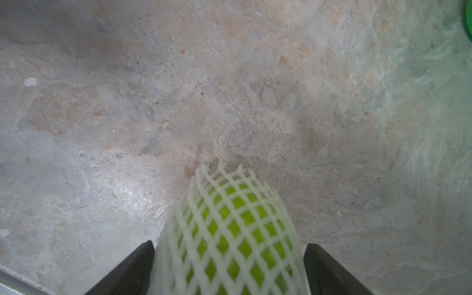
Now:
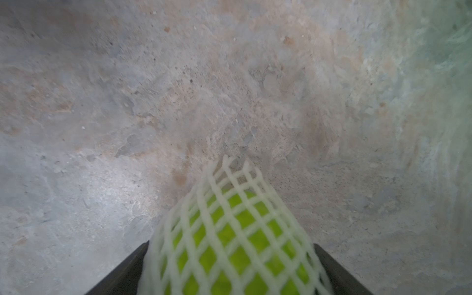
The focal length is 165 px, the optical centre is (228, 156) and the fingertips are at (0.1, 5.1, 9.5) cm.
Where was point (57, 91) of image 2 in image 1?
[95, 101]
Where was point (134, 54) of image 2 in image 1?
[156, 72]
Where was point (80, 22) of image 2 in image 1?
[113, 47]
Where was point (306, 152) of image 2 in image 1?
[299, 153]
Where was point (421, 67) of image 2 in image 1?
[401, 81]
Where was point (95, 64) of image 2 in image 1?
[125, 80]
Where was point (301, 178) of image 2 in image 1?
[294, 176]
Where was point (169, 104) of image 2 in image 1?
[183, 112]
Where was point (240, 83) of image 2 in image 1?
[243, 95]
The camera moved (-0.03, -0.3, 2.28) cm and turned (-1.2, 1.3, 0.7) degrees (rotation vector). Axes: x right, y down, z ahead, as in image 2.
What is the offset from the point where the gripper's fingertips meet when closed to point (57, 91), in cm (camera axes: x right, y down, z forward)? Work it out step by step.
In image 1: (95, 101)
Lens distortion: small
With the camera's turn undone = (95, 101) rotated by (1.2, -1.3, -0.7) degrees = (87, 98)
Disparity in x = 87 - 57 = 30 px
Pixels from centre = 87 - 228 = -141 px
Depth = (focal length * move right - pixels from centre * move ahead) / disparity = (165 * (-0.03) - (-141) * 2.28) / 30 = (-4.95 - (-321.48)) / 30 = 316.53 / 30 = 10.6 cm
Right of the camera ~ -11.0 cm
Down from the camera ~ -3.9 cm
Offset = (right, down, depth) - fingertips = (-11.0, -3.9, 10.6) - (0.1, 5.1, 9.5) = (-11.1, -9.0, 1.1) cm
Is that point where the fingertips would close? no
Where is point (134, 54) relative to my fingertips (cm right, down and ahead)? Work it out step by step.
In image 1: (156, 72)
Lens distortion: small
With the camera's turn undone = (156, 72) rotated by (1.2, -1.3, -0.7) degrees = (150, 68)
Disparity in x = 150 - 134 = 16 px
Pixels from centre = 150 - 228 = -78 px
Depth = (focal length * move right - pixels from centre * move ahead) / disparity = (165 * (-0.03) - (-78) * 2.28) / 16 = (-4.95 - (-177.84)) / 16 = 172.89 / 16 = 10.8 cm
Right of the camera ~ -6.2 cm
Down from the camera ~ -6.2 cm
Offset = (right, down, depth) - fingertips = (-6.2, -6.2, 10.8) - (0.1, 5.1, 9.5) = (-6.3, -11.3, 1.3) cm
Is that point where the fingertips would close? no
